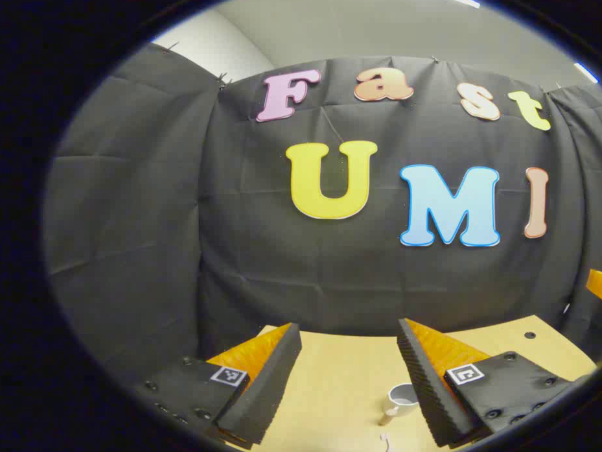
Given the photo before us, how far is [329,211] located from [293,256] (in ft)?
0.872

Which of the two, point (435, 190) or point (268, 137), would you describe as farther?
point (268, 137)

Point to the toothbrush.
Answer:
(386, 438)

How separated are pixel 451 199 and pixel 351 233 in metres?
0.443

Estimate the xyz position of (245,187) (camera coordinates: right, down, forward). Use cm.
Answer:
(-27.0, -20.3, 94.9)

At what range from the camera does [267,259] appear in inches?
35.92

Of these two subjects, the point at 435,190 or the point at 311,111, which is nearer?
the point at 435,190

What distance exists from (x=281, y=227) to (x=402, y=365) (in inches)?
29.56

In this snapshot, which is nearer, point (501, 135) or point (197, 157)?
point (501, 135)

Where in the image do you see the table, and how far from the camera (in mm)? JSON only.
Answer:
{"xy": [344, 374], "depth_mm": 446}

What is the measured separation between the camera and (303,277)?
2.864 ft

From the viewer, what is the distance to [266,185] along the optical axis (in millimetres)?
921

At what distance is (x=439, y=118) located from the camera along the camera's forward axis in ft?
2.084

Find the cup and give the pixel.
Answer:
[404, 399]

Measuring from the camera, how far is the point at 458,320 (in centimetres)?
66.2

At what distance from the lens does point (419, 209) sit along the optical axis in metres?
0.694

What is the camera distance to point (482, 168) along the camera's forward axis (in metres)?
0.581

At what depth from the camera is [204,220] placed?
1050mm

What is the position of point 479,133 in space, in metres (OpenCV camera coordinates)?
(0.757, -0.485, 0.575)

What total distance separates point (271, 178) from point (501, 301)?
1319 mm
